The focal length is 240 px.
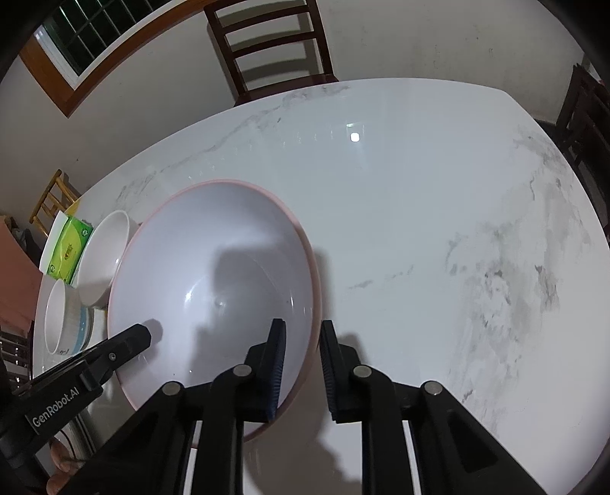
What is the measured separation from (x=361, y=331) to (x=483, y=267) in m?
0.12

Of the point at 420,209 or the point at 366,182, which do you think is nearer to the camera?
the point at 420,209

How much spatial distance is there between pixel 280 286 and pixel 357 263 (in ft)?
0.21

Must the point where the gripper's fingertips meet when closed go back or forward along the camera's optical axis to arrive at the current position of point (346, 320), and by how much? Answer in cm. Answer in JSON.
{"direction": "forward", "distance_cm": 3.7}

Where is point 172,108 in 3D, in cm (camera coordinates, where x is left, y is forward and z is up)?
(55.8, 73.4, 67.1)

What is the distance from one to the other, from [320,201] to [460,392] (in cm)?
20.2

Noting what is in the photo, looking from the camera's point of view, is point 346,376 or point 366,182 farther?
point 366,182

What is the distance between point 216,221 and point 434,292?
17.0 centimetres

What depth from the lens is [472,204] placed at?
174mm

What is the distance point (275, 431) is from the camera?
0.470 ft

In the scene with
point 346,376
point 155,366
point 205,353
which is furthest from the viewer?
point 205,353

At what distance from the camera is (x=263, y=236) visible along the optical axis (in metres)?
0.16

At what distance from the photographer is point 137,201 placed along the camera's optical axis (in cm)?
30.3

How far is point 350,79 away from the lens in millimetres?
725

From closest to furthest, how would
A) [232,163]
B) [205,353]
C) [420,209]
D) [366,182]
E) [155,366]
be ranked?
[155,366] → [205,353] → [420,209] → [366,182] → [232,163]

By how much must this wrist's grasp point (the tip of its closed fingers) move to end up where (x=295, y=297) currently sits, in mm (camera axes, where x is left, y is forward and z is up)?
(5, 21, 15)

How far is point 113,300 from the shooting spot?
0.12m

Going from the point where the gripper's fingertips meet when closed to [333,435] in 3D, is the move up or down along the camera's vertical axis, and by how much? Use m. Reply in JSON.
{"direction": "down", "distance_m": 0.087}

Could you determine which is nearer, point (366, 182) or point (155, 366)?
point (155, 366)

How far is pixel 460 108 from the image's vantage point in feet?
0.75

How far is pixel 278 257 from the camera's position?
0.513 feet

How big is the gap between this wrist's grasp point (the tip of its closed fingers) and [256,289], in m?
0.06

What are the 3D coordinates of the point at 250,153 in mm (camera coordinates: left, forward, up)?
(64, 267, 138)

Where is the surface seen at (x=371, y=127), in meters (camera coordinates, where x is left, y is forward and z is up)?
(-0.085, 0.240, 0.165)

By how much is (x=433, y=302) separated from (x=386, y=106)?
266 millimetres

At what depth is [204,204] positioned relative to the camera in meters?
0.15
